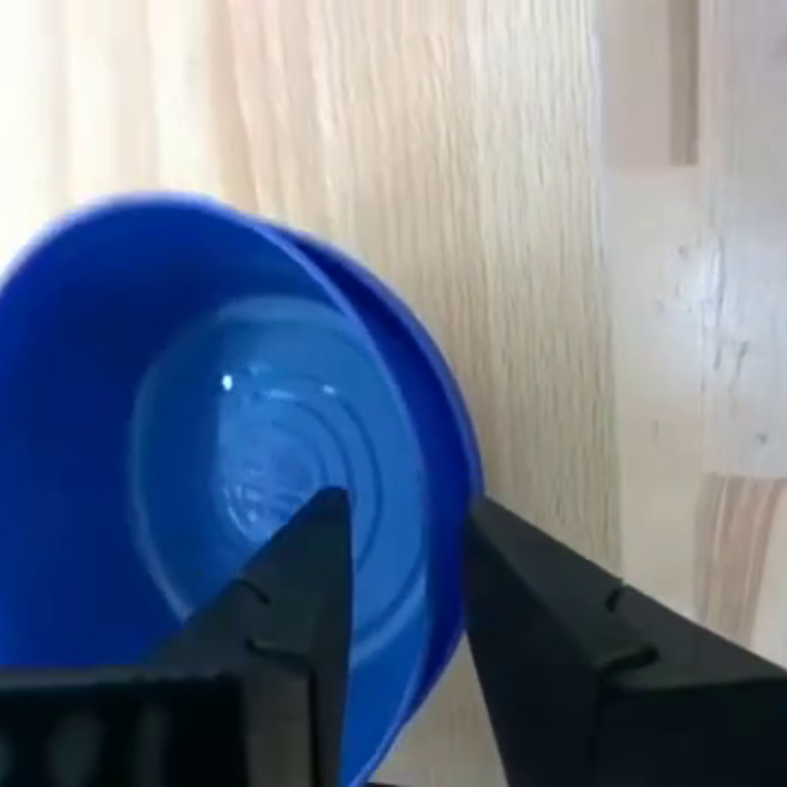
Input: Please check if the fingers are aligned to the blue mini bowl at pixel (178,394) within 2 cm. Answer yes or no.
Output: No
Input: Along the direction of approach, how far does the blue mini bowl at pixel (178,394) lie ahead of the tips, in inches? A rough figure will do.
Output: About 3 in
